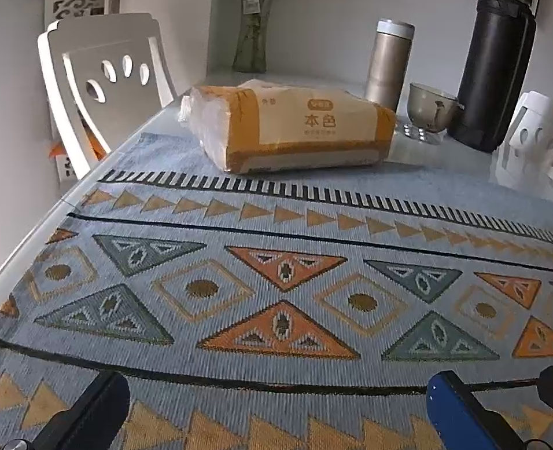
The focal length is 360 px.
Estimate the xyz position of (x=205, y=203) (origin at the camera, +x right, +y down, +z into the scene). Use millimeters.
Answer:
(-57, -18, 285)

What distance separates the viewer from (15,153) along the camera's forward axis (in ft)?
2.595

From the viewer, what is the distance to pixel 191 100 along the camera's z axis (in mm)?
382

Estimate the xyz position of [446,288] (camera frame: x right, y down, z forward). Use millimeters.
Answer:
(122, 43, 233)

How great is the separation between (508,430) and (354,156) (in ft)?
1.083

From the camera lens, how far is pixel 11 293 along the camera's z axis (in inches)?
6.86

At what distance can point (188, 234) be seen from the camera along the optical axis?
24.7cm

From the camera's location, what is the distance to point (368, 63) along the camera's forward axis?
925mm

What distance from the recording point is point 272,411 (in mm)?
144

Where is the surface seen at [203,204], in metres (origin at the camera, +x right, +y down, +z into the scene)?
(-0.059, -0.017, 0.285)

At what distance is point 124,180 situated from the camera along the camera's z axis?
0.305m

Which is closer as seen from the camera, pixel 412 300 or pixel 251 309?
pixel 251 309

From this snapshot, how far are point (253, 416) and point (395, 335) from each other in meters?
0.097

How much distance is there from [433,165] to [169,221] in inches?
14.36

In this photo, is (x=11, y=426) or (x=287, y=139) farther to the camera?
(x=287, y=139)

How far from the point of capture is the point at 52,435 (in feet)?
0.203

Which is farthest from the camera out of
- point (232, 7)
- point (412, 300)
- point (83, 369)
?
point (232, 7)

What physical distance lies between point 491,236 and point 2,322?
409 mm

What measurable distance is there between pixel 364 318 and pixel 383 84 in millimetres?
521

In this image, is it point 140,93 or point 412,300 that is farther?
point 140,93

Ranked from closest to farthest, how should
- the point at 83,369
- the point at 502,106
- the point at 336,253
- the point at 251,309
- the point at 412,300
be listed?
the point at 83,369
the point at 251,309
the point at 412,300
the point at 336,253
the point at 502,106

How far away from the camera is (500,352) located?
0.184 meters

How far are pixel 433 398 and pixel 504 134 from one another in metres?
0.649
